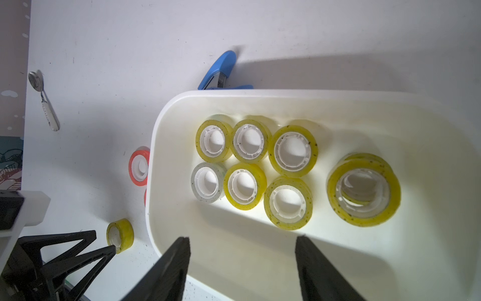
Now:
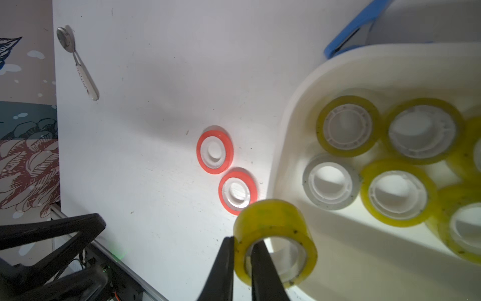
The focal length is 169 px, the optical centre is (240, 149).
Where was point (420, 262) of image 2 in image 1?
[269, 238]
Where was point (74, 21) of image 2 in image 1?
[44, 67]
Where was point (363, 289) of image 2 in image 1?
[226, 262]
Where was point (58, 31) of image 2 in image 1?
[30, 75]
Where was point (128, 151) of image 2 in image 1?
[79, 173]
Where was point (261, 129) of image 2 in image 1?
hidden
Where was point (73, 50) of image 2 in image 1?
[41, 90]
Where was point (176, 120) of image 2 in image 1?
[116, 143]
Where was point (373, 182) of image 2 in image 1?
[230, 179]
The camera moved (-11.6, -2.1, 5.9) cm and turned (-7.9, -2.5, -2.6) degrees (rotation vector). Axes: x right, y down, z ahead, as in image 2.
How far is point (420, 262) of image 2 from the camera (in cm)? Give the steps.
Same point in image 1: (269, 238)
Lens distortion: small, but non-square pixels can throw off triangulation
Depth ≈ 14.4 cm
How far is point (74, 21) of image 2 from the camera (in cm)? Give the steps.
Same point in image 1: (44, 67)
Lens distortion: small, but non-square pixels can throw off triangulation
Depth ≈ 34.8 cm
